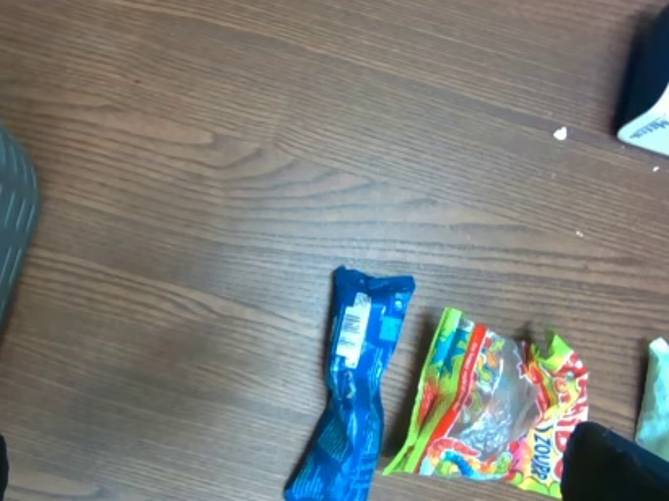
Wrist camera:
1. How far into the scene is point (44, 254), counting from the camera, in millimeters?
Looks like 379 millimeters.
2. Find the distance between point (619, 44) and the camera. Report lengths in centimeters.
About 48.2 centimeters from the camera.
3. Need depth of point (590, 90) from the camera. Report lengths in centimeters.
Approximately 47.4 centimeters.
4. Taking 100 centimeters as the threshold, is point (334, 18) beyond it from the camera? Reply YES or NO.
NO
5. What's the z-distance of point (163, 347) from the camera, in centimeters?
Depth: 39.1 centimeters.
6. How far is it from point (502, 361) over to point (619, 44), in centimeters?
Looks like 30.2 centimeters.
